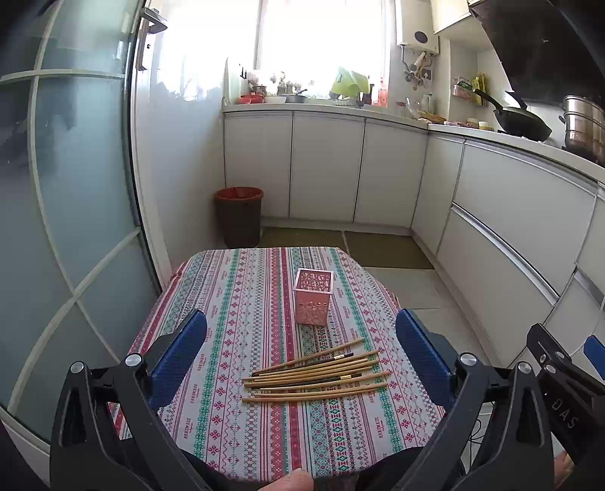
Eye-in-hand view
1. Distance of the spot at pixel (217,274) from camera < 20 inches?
no
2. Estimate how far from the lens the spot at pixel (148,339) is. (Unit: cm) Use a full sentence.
In this image, the depth of the spot at pixel (148,339) is roughly 40.1 centimeters.
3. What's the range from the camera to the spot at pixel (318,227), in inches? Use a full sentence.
Along the camera's viewing axis, the spot at pixel (318,227) is 59.0 inches out.
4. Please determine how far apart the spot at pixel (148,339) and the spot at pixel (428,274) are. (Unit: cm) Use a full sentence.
The spot at pixel (148,339) and the spot at pixel (428,274) sit about 126.0 centimeters from each other.
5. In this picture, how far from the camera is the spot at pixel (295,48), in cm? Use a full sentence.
The depth of the spot at pixel (295,48) is 138.1 centimeters.
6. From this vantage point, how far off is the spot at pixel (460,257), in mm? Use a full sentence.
Looking through the camera, the spot at pixel (460,257) is about 886 millimeters away.
